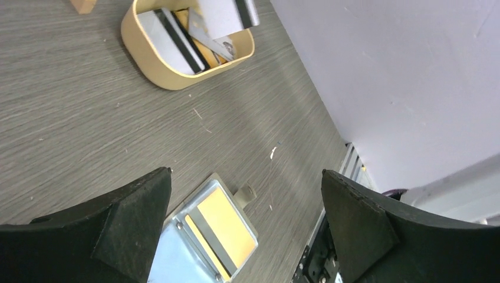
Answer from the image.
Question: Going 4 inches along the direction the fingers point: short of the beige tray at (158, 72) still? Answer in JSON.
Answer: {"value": true}

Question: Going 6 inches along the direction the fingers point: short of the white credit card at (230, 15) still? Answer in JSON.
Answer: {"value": true}

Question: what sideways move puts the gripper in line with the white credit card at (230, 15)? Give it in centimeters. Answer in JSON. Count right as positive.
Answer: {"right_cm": -1.8}

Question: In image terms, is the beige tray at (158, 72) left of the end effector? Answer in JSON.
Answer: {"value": true}

